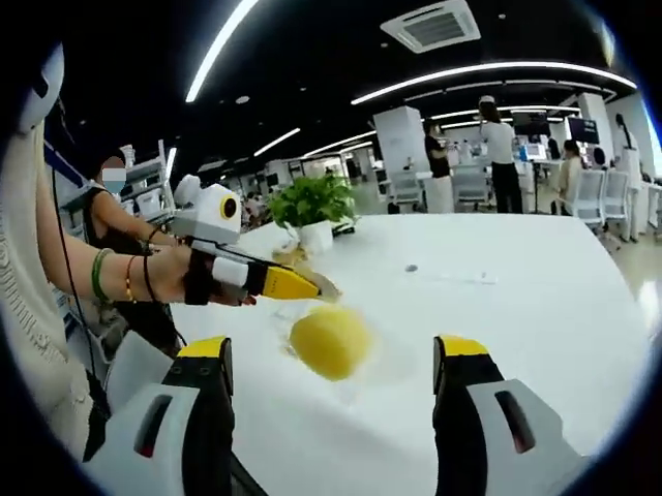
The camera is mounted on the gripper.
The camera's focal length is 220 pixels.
Operator: Checking: how far is the round yellow block from my camera right now?
Robot: 18.2 cm, roughly.
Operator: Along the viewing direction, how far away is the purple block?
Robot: I don't see the purple block anywhere in the frame.
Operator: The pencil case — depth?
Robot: I can't spot any pencil case.
Operator: Give a pixel on the white pot, and its distance along the optical axis in cm.
Robot: 319,239, 88.9 cm
Operator: From the spot at pixel 357,85, how far is the spot at pixel 370,399?
Robot: About 440.8 cm.
